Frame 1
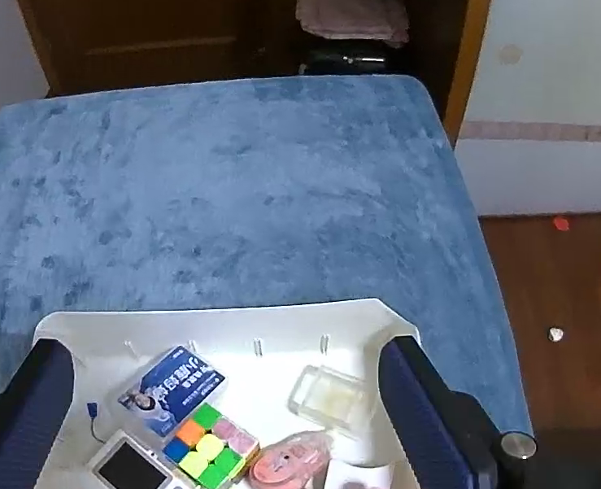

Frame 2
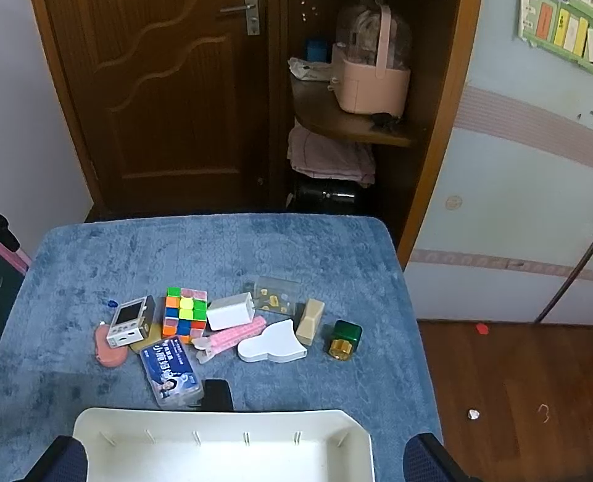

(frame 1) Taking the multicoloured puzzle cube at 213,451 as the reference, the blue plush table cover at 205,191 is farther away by 21 cm.
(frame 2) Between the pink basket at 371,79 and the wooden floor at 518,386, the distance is 111 cm.
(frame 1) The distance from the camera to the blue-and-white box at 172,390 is 38 cm.
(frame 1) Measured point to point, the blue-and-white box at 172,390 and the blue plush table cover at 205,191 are 25 cm apart.
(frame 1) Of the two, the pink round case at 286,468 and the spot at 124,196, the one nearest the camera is the pink round case at 286,468.
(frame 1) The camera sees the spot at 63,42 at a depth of 145 cm.
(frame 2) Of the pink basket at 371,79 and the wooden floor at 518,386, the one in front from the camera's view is the pink basket.
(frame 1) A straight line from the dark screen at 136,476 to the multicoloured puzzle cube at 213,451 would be 7 cm long.
